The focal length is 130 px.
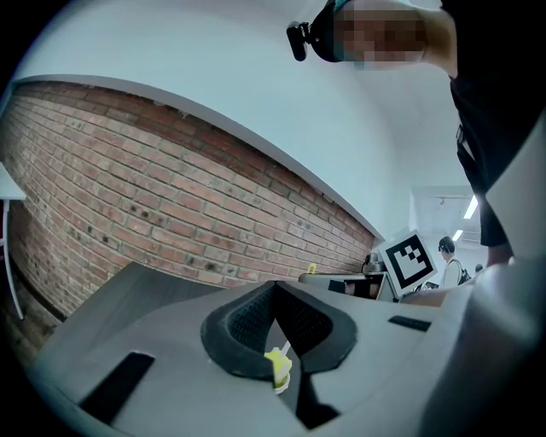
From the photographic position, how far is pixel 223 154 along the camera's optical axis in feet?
1.741

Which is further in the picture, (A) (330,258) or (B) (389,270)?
(A) (330,258)

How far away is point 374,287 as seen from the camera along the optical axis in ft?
0.418

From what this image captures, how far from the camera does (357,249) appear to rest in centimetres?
110.7

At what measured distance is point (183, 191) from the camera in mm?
467

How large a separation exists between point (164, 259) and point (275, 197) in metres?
0.598

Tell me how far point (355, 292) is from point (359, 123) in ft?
4.199

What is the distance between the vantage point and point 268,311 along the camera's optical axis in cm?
9.0

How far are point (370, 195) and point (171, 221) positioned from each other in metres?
1.304

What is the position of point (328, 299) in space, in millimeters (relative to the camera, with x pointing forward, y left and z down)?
(72, -35, 53)

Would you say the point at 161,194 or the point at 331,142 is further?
the point at 331,142

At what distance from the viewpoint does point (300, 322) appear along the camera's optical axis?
72mm

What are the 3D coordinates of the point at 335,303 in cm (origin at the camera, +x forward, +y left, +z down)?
(6.6, -3.7, 5.2)

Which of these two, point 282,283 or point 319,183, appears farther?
point 319,183

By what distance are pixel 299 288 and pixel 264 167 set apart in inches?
24.43

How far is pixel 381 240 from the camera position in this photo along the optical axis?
1.191m

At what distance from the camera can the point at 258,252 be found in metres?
0.639
